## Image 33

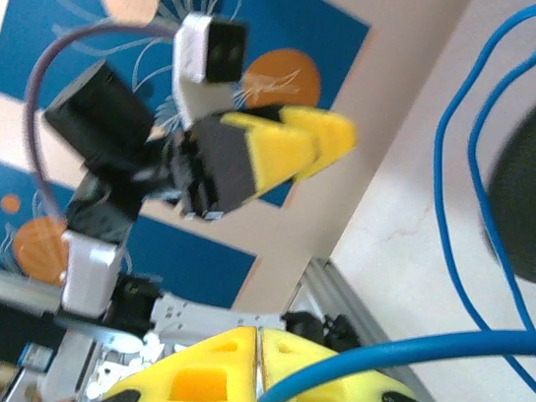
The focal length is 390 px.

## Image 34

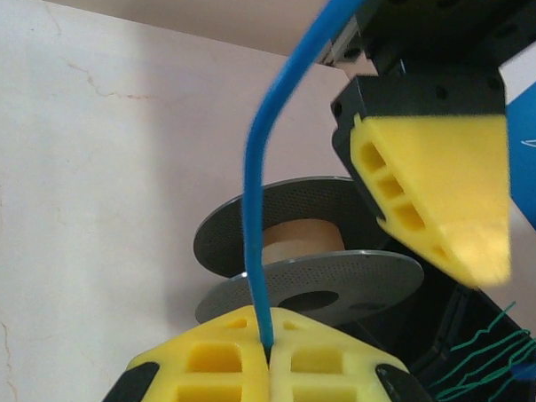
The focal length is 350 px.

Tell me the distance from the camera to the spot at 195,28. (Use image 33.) 9.9 inches
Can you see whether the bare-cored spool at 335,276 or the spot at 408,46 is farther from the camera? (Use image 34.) the bare-cored spool at 335,276
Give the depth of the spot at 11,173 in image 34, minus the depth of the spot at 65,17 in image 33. -12.2 inches
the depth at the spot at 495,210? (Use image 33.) 11.6 inches
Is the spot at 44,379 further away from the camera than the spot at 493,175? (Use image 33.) yes
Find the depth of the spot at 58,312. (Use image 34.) 12.3 inches
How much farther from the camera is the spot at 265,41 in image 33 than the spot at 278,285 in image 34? 19.4 inches
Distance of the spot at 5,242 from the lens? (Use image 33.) 30.5 inches
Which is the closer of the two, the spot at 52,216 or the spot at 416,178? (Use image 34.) the spot at 416,178
